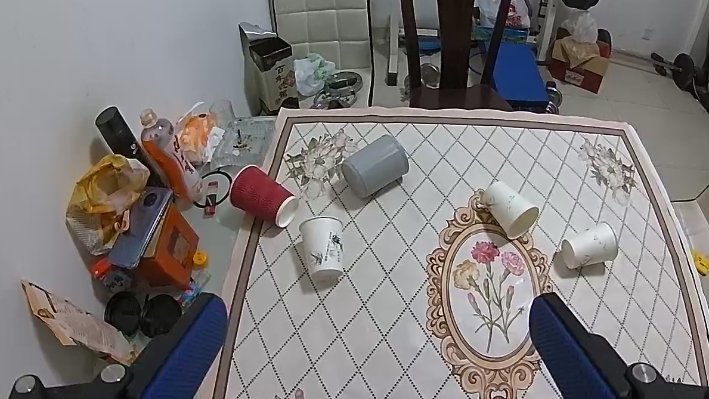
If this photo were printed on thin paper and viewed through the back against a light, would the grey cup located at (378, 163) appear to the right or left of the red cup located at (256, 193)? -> left
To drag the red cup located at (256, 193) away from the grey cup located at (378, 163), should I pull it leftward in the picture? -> yes
